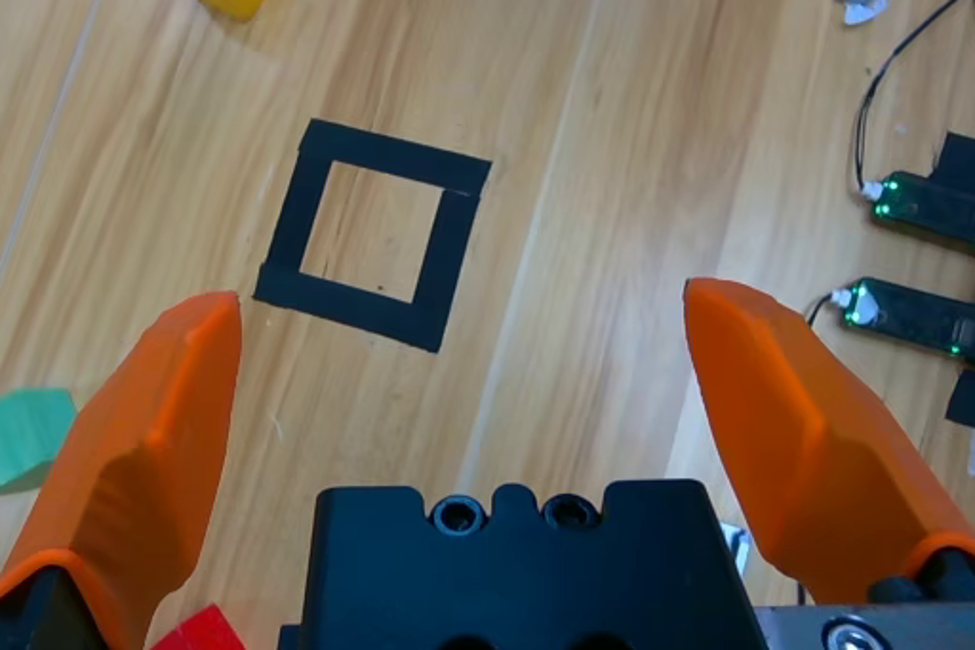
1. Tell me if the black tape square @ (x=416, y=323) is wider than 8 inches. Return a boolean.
False
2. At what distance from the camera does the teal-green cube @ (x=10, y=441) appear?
14.4 inches.
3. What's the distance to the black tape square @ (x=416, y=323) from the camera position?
15.0 inches.
